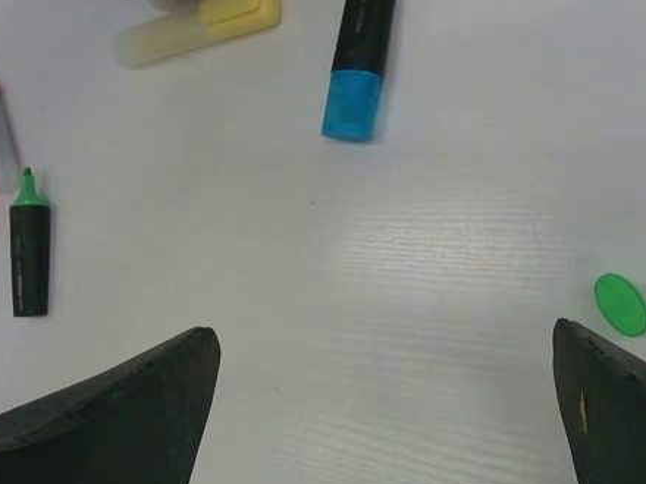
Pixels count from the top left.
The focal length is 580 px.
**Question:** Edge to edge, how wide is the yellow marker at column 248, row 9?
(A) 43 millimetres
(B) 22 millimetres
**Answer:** (B) 22 millimetres

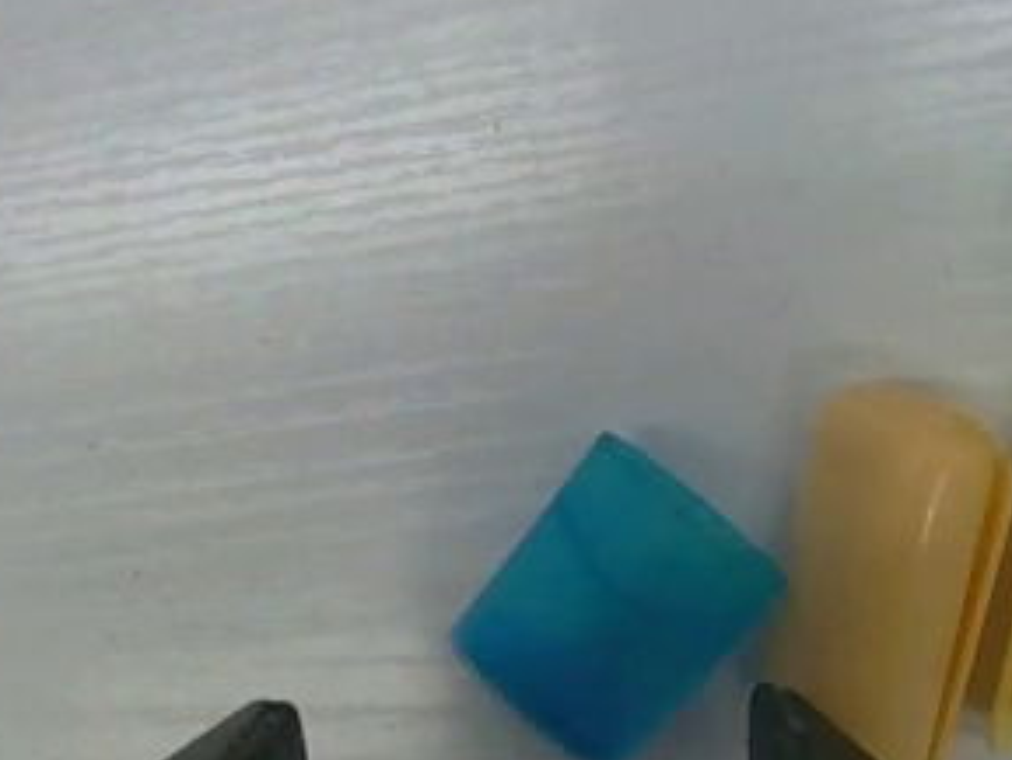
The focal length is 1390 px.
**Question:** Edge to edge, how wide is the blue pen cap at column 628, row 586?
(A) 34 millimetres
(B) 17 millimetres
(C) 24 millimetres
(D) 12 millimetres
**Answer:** (A) 34 millimetres

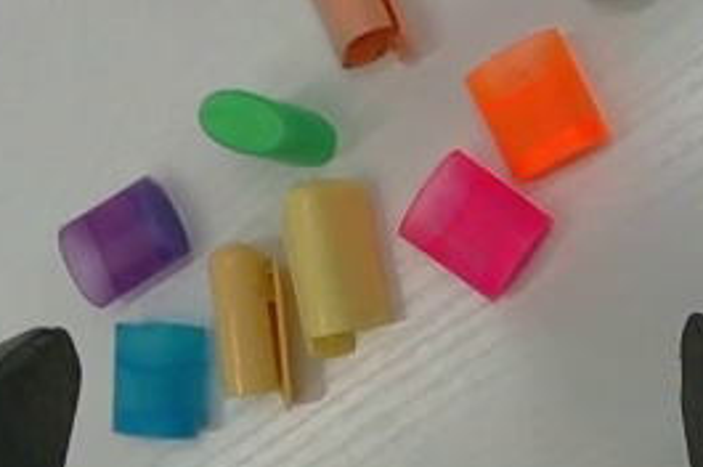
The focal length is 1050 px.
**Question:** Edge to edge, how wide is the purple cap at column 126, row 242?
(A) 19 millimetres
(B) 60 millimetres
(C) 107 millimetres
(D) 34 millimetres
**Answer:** (D) 34 millimetres

